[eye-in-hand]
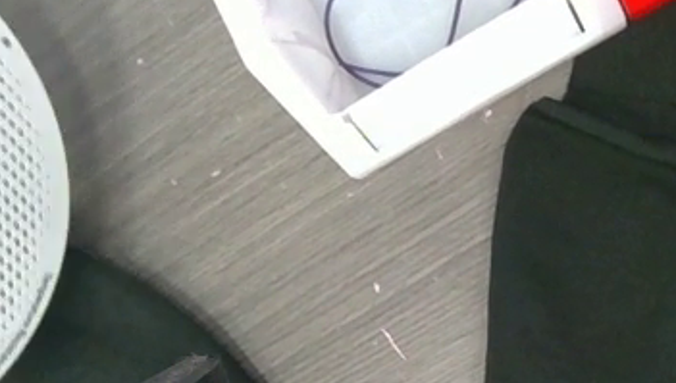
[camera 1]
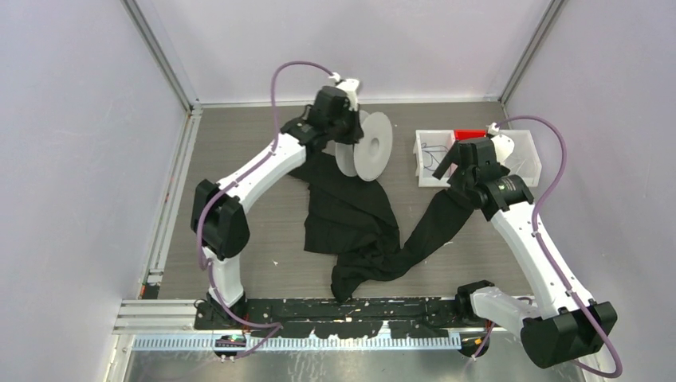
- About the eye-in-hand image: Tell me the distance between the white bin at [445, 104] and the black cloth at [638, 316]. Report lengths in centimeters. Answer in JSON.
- {"answer_cm": 11.1}
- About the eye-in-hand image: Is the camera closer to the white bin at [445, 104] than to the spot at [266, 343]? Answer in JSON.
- {"answer": true}
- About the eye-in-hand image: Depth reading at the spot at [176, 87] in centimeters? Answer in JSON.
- {"answer_cm": 40.2}
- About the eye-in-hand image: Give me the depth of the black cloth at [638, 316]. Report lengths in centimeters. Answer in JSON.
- {"answer_cm": 30.9}
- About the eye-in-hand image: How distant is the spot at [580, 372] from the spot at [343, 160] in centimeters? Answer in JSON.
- {"answer_cm": 12.4}
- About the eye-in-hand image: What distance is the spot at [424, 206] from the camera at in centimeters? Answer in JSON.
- {"answer_cm": 35.4}
